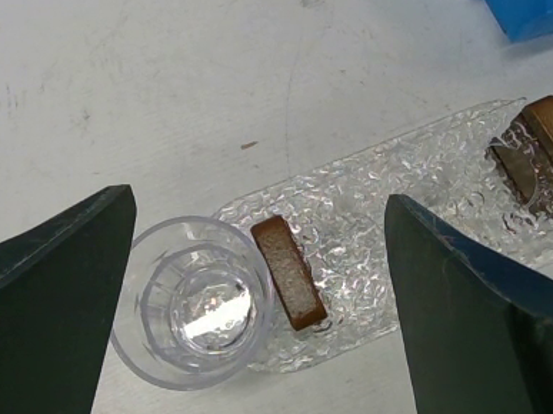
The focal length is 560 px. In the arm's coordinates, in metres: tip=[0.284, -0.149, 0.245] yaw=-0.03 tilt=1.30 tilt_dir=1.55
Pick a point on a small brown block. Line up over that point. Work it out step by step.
Small brown block: pixel (293, 279)
Spot straight below the gripper: (277, 289)
Error right in the picture ≈ 0.009 m
Error up in the picture ≈ 0.004 m
Picture right, in the arm's axes = (cos(yaw), sin(yaw)) = (cos(-0.03), sin(-0.03)) = (1.000, -0.030)
Picture up, in the arm's axes = (-sin(yaw), cos(yaw)) = (0.030, 1.000)
Move = error right × picture right + error up × picture up = 0.009 × (1.000, -0.030) + 0.004 × (0.030, 1.000) = (0.009, 0.004) m
Target = tip + move = (0.284, -0.149) + (0.009, 0.004) = (0.293, -0.145) m
Length of the move = √(0.009² + 0.004²) = 0.010 m
Lined up before the move (within 0.02 m)? 0.010 < 0.02, so yes
